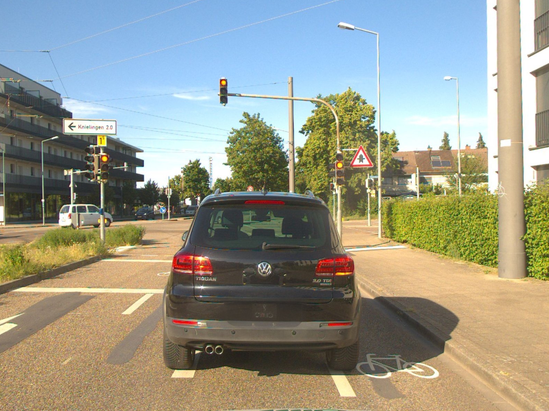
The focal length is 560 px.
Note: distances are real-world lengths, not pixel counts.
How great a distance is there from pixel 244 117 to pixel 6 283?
198ft

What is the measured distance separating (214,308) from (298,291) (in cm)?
71

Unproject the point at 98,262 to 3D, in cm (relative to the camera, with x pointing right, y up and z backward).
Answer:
(-473, -145, -1497)

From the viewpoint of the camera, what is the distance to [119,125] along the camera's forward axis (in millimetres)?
19371

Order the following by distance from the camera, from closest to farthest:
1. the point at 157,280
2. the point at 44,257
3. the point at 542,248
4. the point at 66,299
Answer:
the point at 66,299 < the point at 542,248 < the point at 157,280 < the point at 44,257

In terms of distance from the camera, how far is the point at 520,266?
10.7 meters

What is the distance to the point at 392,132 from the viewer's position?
168 feet

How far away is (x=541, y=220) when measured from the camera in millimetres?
10690

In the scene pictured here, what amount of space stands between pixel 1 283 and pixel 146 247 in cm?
1048

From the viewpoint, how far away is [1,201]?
5733 cm

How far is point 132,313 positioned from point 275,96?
12.8 meters

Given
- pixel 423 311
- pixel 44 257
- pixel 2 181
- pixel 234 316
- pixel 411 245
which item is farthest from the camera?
pixel 2 181

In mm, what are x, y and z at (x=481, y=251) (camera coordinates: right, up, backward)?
(4931, -1059, -13338)

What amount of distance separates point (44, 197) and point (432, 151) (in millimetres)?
50505

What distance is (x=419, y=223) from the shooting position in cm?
1790

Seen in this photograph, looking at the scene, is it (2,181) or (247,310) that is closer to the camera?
(247,310)

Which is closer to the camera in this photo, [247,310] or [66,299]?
[247,310]

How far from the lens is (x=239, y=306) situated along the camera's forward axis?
188 inches

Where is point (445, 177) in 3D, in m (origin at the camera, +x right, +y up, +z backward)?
(22.13, 3.48, -72.33)

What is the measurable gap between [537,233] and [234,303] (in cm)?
821

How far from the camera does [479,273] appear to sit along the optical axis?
1159 centimetres

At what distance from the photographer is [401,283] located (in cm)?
1055

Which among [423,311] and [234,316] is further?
[423,311]
